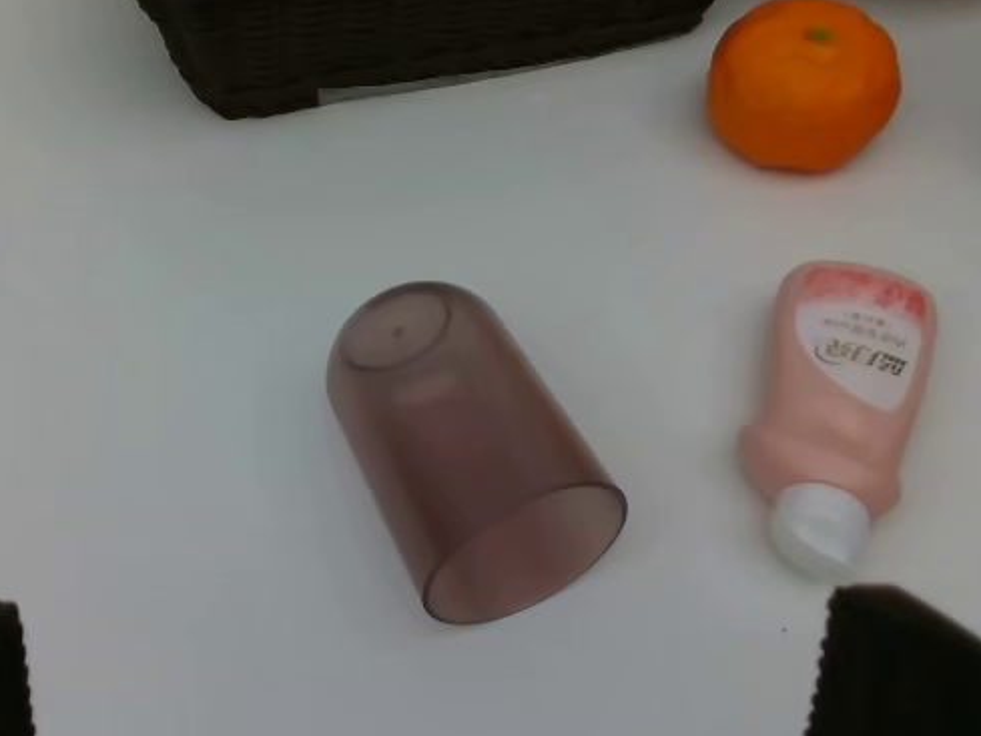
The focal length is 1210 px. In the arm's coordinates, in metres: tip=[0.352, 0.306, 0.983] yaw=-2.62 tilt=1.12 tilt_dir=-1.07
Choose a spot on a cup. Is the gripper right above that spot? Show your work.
Cup: at (472, 450)
Where the gripper would land: below the picture
Offset right in the picture ≈ 0.027 m
Offset up in the picture ≈ 0.135 m
Picture right, in the arm's axes = (cos(yaw), sin(yaw)) = (cos(-2.62), sin(-2.62)) = (-0.867, -0.498)
Picture up, in the arm's axes = (-sin(yaw), cos(yaw)) = (0.498, -0.867)
Move = offset right × picture right + offset up × picture up = 0.027 × (-0.867, -0.498) + 0.135 × (0.498, -0.867) = (0.044, -0.130) m
New position = tip + move = (0.352, 0.306) + (0.044, -0.130) = (0.396, 0.176) m
Distance to move = √(0.044² + (-0.130)²) = 0.137 m
Lined up (within 0.02 m)? 0.137 ≥ 0.02, so no
